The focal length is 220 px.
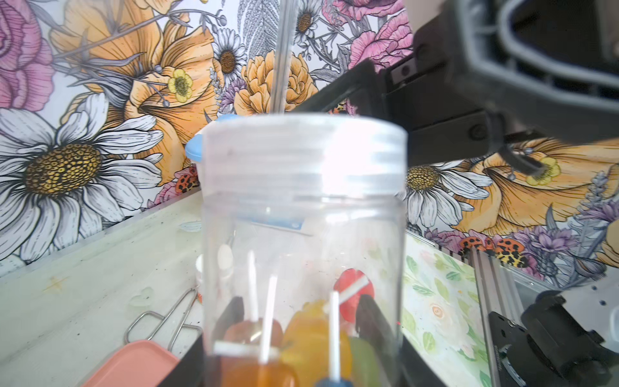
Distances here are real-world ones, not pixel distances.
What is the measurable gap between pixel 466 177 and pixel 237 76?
27.08 inches

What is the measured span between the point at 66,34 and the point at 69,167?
20.4cm

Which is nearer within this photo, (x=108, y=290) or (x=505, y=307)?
(x=108, y=290)

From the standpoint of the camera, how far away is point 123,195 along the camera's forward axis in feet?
1.603

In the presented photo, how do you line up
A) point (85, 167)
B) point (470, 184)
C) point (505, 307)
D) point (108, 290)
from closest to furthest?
point (108, 290) → point (85, 167) → point (505, 307) → point (470, 184)

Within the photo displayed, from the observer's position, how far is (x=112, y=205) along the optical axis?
18.77 inches

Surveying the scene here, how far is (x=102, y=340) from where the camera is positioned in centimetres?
30.9

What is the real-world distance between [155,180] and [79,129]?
180mm

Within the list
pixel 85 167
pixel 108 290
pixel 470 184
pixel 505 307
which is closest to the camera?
pixel 108 290

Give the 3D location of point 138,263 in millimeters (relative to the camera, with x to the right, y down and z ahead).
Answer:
(-311, 136, 411)

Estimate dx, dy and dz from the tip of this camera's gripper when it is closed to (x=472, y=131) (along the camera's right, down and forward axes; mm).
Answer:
(86, -77, 14)

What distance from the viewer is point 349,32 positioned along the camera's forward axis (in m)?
0.612

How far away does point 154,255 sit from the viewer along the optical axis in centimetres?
43.0

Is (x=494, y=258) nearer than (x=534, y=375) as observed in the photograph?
No

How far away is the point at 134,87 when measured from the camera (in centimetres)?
42.6

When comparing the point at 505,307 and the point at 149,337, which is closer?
the point at 149,337

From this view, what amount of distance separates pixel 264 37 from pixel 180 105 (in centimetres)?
32.6

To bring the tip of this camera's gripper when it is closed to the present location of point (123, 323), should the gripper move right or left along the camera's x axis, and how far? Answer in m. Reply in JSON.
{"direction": "left", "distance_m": 0.272}

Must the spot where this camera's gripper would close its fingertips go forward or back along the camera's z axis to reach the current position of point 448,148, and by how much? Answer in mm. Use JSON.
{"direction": "forward", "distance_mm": 25}

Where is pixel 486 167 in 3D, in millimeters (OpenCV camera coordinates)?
(473, -47, 559)

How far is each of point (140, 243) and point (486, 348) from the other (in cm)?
69.8

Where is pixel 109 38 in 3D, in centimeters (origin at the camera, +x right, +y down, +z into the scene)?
(-33.0, -23.7, 37.0)

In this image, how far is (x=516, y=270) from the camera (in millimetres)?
590

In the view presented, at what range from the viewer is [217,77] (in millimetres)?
572

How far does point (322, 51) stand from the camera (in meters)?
0.665

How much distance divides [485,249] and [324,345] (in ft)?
2.565

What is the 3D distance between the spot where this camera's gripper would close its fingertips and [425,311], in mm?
466
